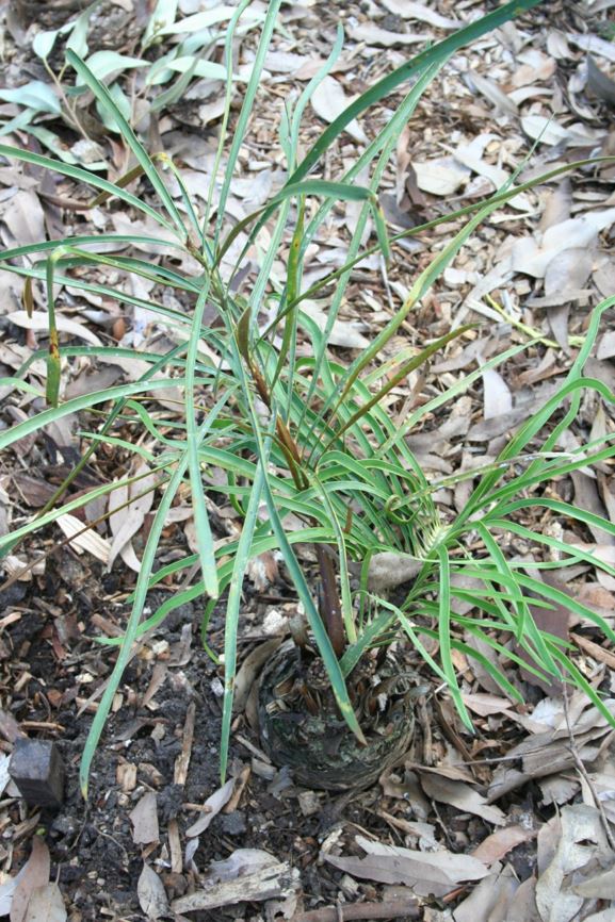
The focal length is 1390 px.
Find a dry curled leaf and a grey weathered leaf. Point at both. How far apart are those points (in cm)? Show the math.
Dry curled leaf: pixel (151, 893), depth: about 112.5 cm
Grey weathered leaf: pixel (384, 35), depth: about 178.8 cm
Offset across the image: about 92.7 cm
Depth offset = 178.8 - 112.5 = 66.3 cm
Distance = sqrt(offset across the image^2 + depth offset^2) = sqrt(92.7^2 + 66.3^2) = 114.0 cm
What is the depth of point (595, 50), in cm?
175.7
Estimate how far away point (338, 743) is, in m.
1.133
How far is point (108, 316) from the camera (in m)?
1.502
